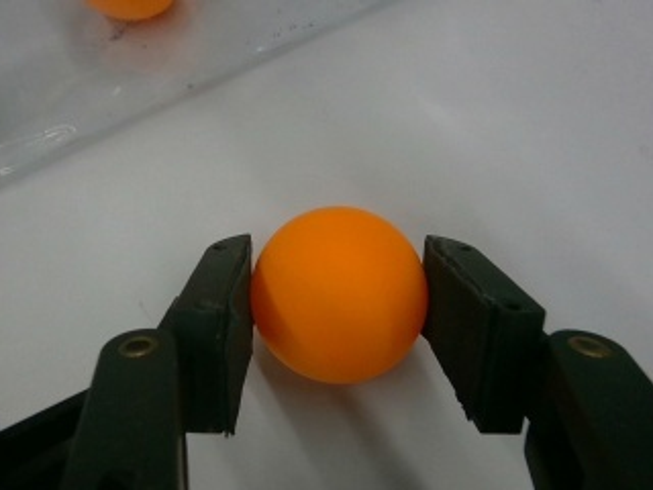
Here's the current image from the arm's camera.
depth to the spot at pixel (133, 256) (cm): 12.0
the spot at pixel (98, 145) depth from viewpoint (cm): 13.1
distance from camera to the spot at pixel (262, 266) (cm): 8.8
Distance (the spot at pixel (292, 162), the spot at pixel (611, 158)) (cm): 9.9
